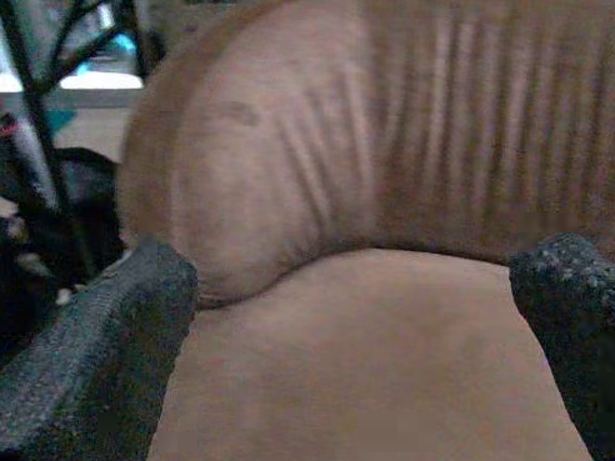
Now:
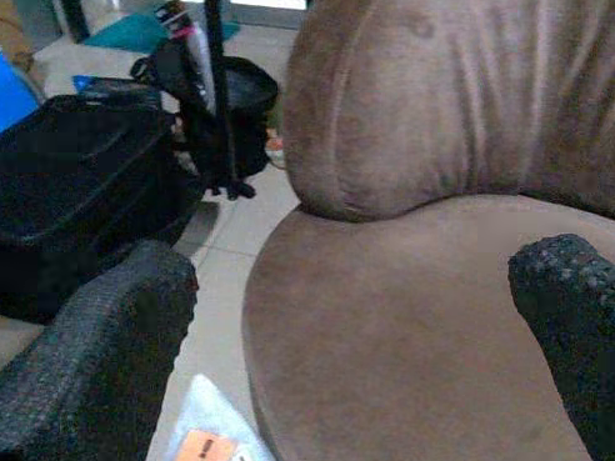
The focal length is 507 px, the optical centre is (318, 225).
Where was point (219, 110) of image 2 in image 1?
[61, 205]
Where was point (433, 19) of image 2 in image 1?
[254, 106]
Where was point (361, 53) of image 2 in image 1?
[191, 147]
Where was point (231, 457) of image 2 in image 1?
out of view
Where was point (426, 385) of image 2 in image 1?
out of view
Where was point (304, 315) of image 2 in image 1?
[177, 422]
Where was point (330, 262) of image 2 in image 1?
[198, 357]
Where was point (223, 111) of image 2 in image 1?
[65, 206]
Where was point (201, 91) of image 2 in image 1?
[38, 189]
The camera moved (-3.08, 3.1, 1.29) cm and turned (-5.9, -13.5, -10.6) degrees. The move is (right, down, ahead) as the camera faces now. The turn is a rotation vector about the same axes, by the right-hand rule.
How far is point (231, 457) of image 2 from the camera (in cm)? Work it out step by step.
In image 1: out of view, so can't triangulate
Depth by eye ~ 45.7 cm
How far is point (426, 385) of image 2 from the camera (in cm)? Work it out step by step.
In image 1: out of view, so can't triangulate
Depth by eye ~ 45.1 cm
